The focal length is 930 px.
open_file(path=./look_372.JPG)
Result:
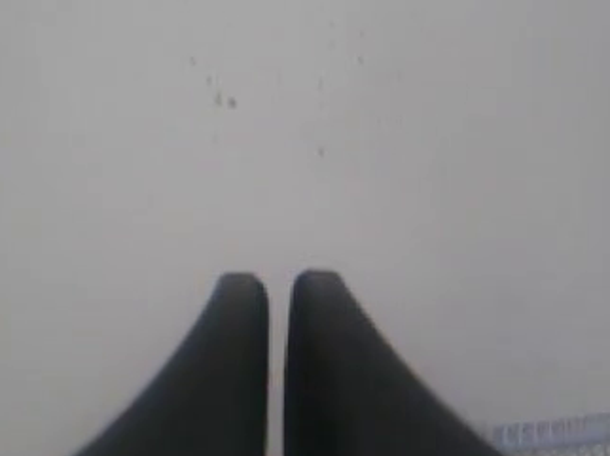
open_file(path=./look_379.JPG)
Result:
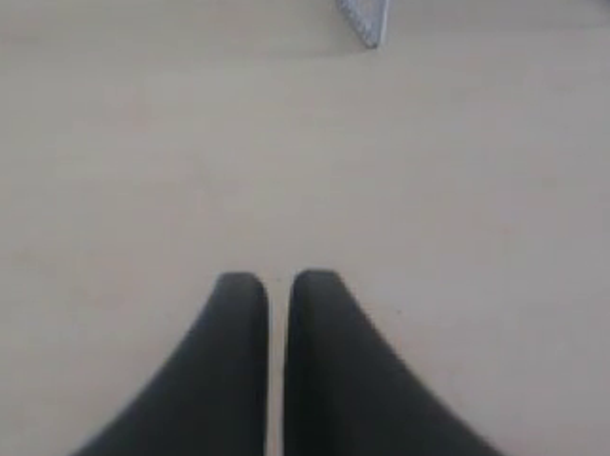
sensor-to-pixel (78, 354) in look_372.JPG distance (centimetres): 65.6
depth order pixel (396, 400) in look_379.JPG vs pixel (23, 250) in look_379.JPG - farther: pixel (23, 250) in look_379.JPG
